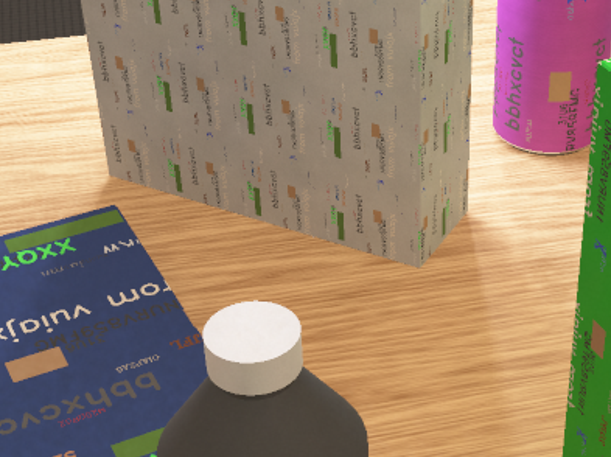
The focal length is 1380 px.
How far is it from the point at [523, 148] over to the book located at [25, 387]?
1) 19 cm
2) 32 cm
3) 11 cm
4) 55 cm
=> 2
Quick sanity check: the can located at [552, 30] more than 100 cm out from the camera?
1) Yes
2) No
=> 2
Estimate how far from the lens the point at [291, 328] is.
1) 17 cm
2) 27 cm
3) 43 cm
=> 3
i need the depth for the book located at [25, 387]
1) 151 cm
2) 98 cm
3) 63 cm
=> 3
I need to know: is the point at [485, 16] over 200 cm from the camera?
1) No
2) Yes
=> 1
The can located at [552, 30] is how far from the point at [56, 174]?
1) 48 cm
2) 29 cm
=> 2
